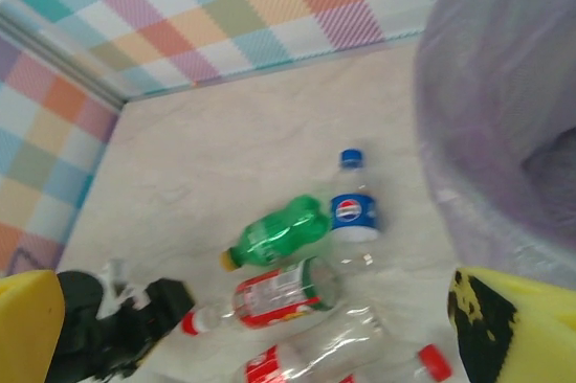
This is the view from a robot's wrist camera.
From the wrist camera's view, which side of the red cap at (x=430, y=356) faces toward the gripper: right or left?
Left.
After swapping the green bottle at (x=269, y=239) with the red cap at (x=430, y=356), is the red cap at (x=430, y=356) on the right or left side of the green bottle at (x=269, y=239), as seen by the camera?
Left.
